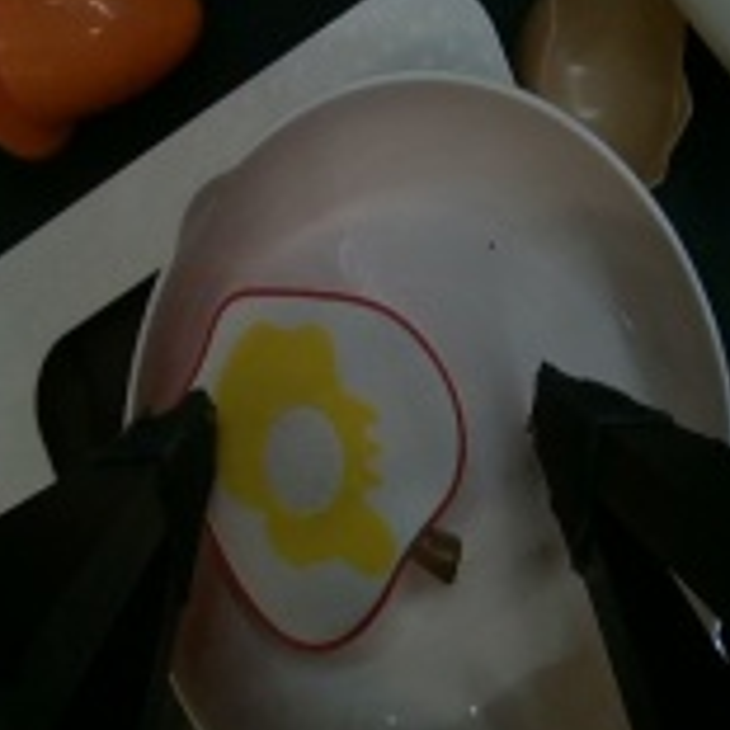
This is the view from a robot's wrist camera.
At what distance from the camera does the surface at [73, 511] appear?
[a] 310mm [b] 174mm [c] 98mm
[c] 98mm
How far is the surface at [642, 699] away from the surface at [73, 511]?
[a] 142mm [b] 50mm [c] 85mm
[c] 85mm
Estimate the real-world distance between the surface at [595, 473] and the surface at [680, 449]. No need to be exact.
17mm
